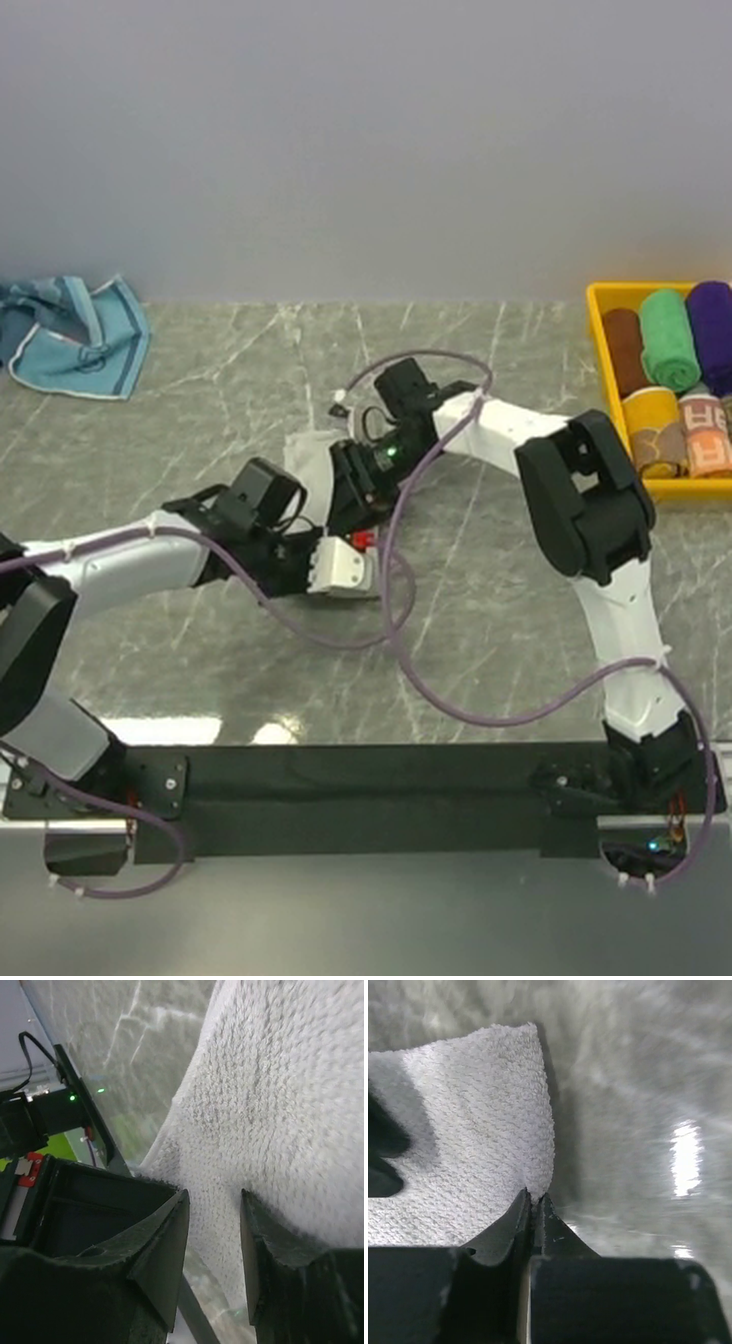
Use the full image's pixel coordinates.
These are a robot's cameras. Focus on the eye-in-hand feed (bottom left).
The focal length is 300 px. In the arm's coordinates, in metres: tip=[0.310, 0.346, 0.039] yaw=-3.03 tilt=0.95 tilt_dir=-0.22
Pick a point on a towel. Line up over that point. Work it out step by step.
Towel: at (317, 1093)
Going straight down, the gripper lands at: (244, 1182)
Offset right in the image ≈ 0.034 m
Offset up in the image ≈ 0.060 m
Image right, in the arm's axes = (cos(yaw), sin(yaw)) = (cos(-3.03), sin(-3.03)) = (-0.994, -0.111)
Image up, in the arm's axes = (-sin(yaw), cos(yaw)) = (0.111, -0.994)
Move = offset right * image right + offset up * image up = 0.034 * (-0.994, -0.111) + 0.060 * (0.111, -0.994) = (-0.027, -0.063) m
Goal = tip + move = (0.310, 0.346) + (-0.027, -0.063) = (0.283, 0.283) m
Distance to move = sqrt((-0.027)^2 + (-0.063)^2) = 0.069 m
Lined up already (within 0.02 m)? 0.069 >= 0.02, so no
